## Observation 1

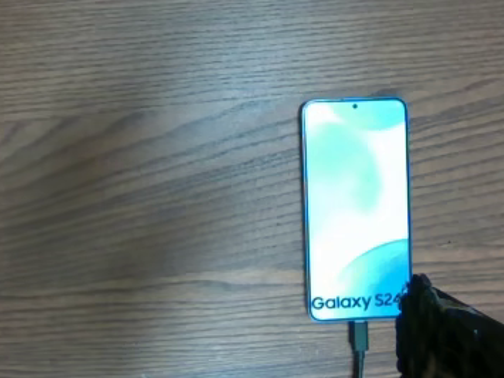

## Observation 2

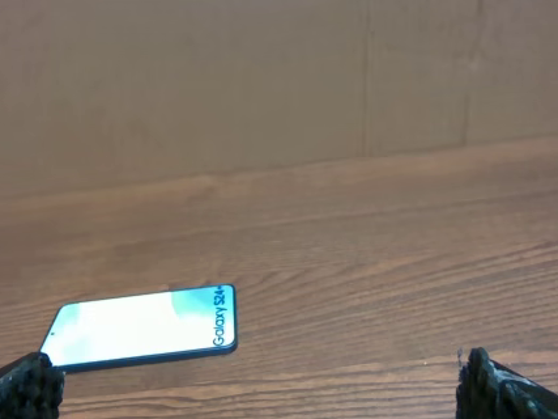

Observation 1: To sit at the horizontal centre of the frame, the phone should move left.
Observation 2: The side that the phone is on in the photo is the left.
